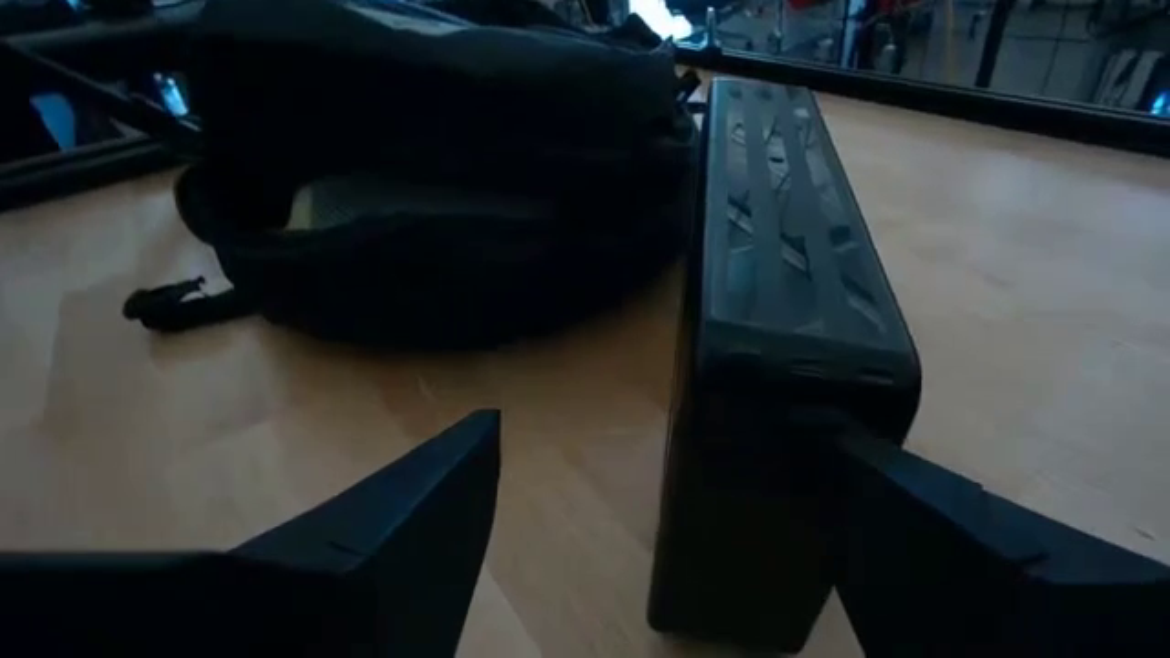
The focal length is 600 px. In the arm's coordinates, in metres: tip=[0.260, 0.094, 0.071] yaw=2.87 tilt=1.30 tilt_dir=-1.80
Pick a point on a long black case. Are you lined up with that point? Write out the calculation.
Long black case: at (777, 329)
Going straight down, the gripper lands at: (660, 534)
Gap right in the image: about 0.023 m
Gap up in the image: about 0.003 m
Image right, in the arm's axes = (cos(yaw), sin(yaw)) = (cos(2.87), sin(2.87)) = (-0.963, 0.268)
Image up, in the arm's axes = (-sin(yaw), cos(yaw)) = (-0.268, -0.963)
Move = gap right * image right + gap up * image up = 0.023 * (-0.963, 0.268) + 0.003 * (-0.268, -0.963) = (-0.023, 0.003) m
New position = tip + move = (0.260, 0.094) + (-0.023, 0.003) = (0.237, 0.097) m
Distance to move = sqrt((-0.023)^2 + 0.003^2) = 0.023 m
Lined up (within 0.02 m)? 0.023 >= 0.02, so no
